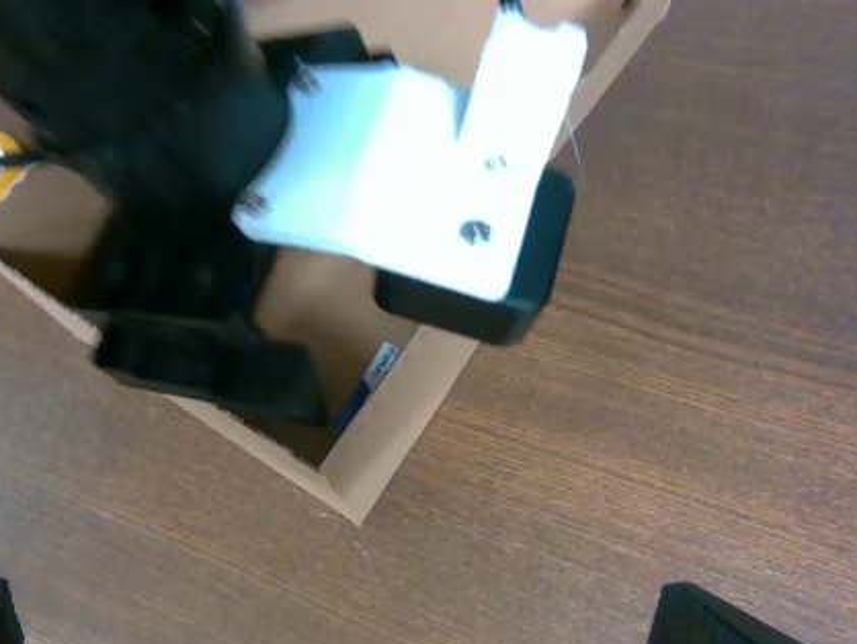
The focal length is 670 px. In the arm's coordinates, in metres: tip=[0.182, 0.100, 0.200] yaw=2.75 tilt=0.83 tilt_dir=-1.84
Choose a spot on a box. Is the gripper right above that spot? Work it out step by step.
Box: at (353, 327)
Where the gripper would land: (405, 633)
Offset right in the picture ≈ -0.022 m
Offset up in the picture ≈ 0.149 m
Picture right, in the arm's axes = (cos(yaw), sin(yaw)) = (cos(2.75), sin(2.75)) = (-0.924, 0.382)
Picture up, in the arm's axes = (-sin(yaw), cos(yaw)) = (-0.382, -0.924)
Move = offset right * picture right + offset up * picture up = -0.022 * (-0.924, 0.382) + 0.149 * (-0.382, -0.924) = (-0.037, -0.146) m
Target = tip + move = (0.182, 0.100) + (-0.037, -0.146) = (0.145, -0.046) m
Distance to move = sqrt((-0.037)^2 + (-0.146)^2) = 0.151 m
Lined up (within 0.02 m)? 0.151 >= 0.02, so no
